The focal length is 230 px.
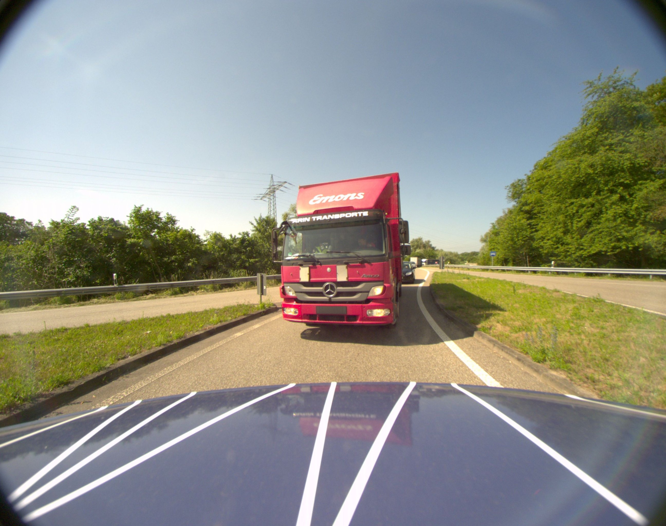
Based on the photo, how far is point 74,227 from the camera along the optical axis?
14709 mm

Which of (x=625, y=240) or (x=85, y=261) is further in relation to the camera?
(x=625, y=240)

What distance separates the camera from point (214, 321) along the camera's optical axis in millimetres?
5970

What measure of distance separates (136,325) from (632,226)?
33.4 metres

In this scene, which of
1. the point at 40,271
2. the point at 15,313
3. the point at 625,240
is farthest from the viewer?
the point at 625,240

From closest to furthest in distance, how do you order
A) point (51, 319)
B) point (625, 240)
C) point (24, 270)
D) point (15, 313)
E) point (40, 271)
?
point (51, 319) → point (15, 313) → point (24, 270) → point (40, 271) → point (625, 240)

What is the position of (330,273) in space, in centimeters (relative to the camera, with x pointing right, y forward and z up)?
(-6, 425, -15)

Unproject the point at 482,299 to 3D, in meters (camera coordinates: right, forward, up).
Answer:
(5.48, 8.63, -1.24)

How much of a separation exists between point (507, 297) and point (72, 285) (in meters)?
25.7

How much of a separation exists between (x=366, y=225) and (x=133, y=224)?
18943 mm

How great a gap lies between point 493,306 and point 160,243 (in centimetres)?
2040

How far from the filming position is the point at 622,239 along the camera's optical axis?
19.1 m

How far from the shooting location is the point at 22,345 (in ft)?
16.4

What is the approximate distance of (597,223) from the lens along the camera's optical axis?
21189mm

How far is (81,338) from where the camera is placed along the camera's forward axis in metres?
5.39

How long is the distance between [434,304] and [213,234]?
1953 cm

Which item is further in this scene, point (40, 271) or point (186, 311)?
point (40, 271)

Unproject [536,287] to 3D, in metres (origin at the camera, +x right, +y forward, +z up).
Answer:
(10.77, 12.44, -1.14)

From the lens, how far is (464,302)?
26.4ft

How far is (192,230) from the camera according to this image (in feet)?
61.9

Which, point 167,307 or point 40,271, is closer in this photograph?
point 167,307

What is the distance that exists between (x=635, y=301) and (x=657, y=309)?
151 cm

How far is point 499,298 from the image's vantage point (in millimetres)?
8500
